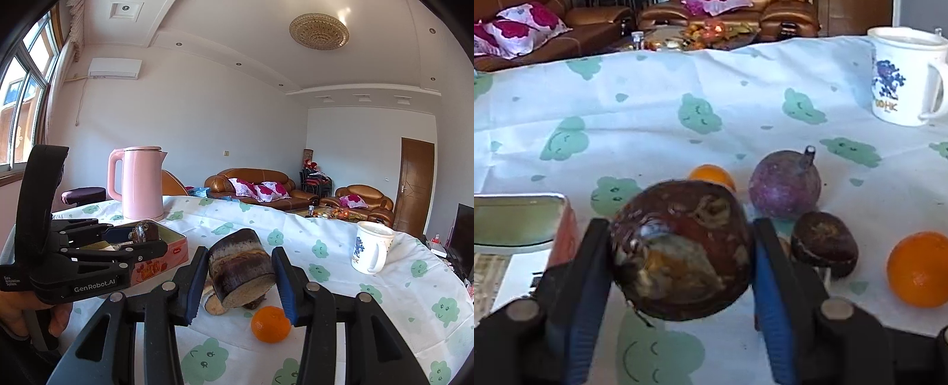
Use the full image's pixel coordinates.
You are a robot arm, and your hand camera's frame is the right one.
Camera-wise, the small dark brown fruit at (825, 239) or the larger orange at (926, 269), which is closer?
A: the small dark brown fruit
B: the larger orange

B

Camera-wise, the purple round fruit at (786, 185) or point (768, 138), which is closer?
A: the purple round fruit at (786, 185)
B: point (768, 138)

A

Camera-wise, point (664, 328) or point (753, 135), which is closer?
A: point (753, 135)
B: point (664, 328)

B

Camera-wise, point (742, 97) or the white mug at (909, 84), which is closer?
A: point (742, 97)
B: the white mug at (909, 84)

B

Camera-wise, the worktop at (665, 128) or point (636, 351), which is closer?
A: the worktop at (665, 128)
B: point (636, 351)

B

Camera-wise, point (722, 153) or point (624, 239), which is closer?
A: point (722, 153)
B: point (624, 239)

B

